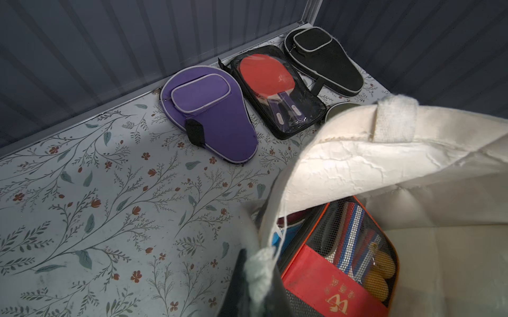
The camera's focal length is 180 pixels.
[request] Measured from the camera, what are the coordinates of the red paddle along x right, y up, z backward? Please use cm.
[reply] (3.7, 21.1, -48.9)
